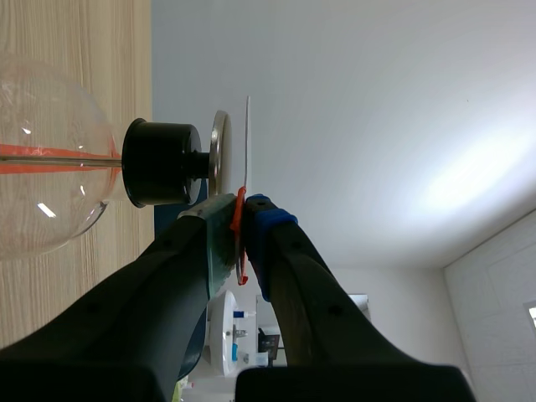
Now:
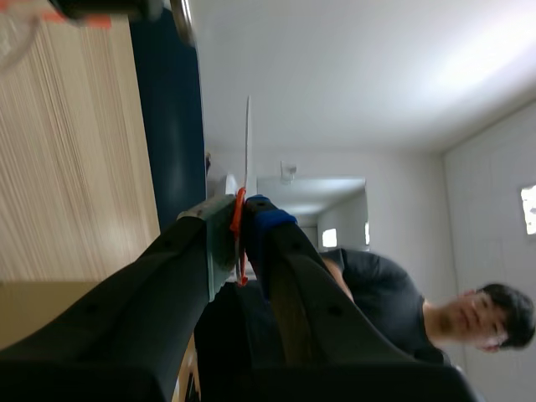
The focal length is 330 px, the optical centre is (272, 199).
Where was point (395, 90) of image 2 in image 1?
[387, 210]
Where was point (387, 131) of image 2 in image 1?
[384, 248]
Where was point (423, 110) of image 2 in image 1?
[416, 228]
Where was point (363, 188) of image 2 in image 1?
[365, 304]
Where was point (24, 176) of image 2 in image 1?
[52, 305]
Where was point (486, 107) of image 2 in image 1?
[475, 225]
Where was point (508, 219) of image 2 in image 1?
[523, 340]
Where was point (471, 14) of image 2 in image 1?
[444, 149]
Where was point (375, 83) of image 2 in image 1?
[368, 204]
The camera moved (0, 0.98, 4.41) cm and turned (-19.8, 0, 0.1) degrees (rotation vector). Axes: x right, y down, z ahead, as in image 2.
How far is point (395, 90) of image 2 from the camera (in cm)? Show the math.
Same point in image 1: (387, 210)
Lens distortion: small
Corrected for the turn = (387, 210) rotated by (19.8, 0, -0.1) degrees = (393, 92)
Disparity in x = 393 − 395 = -2 px, too small to triangulate
Depth ≈ 184.9 cm
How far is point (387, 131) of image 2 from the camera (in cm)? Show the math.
Same point in image 1: (384, 248)
Lens distortion: small
Corrected for the turn = (384, 248) rotated by (19.8, 0, -0.1) degrees = (385, 133)
Disparity in x = 385 − 387 = -2 px, too small to triangulate
Depth ≈ 241.6 cm
